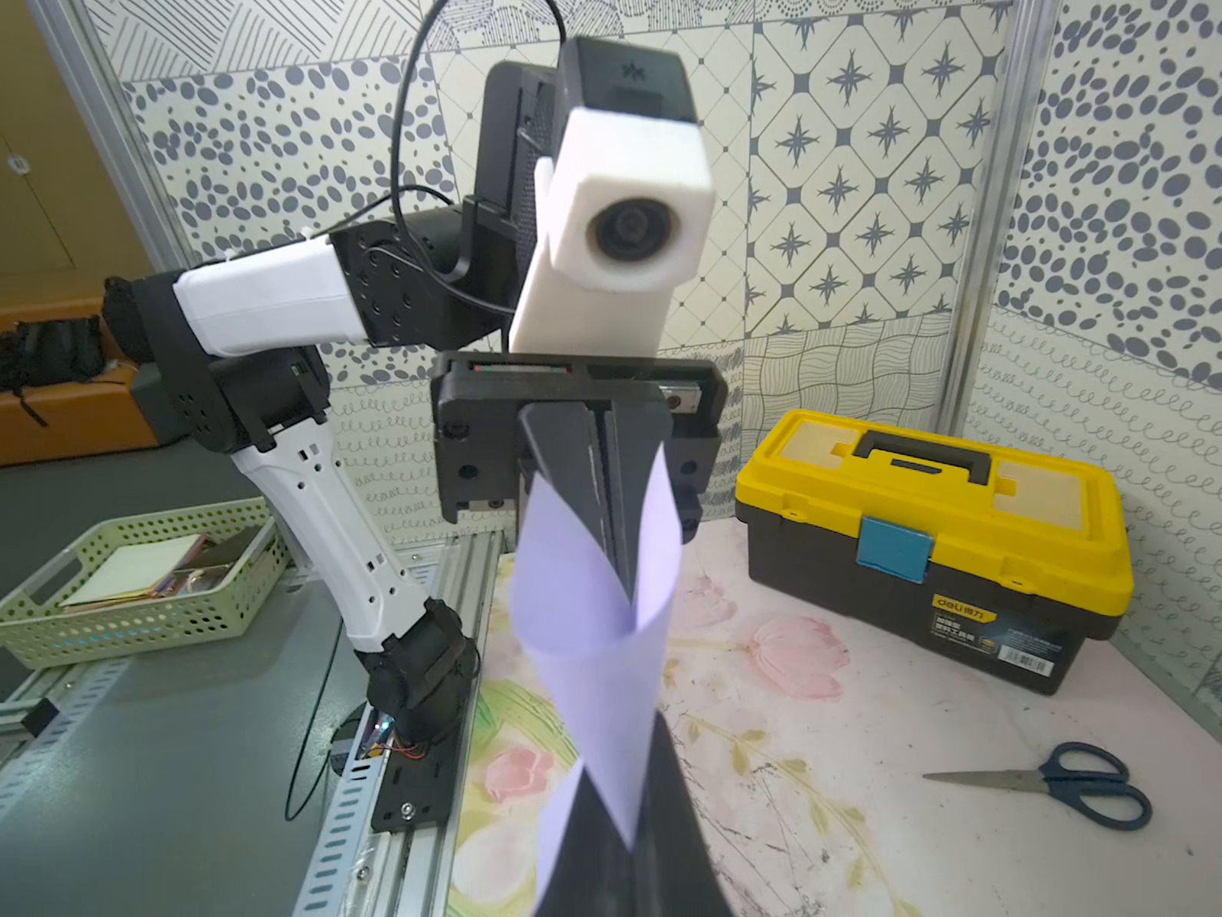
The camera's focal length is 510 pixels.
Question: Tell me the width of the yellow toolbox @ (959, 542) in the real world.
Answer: Best guess: 21.7 centimetres.

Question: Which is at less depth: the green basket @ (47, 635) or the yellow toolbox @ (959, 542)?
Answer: The yellow toolbox, it seems.

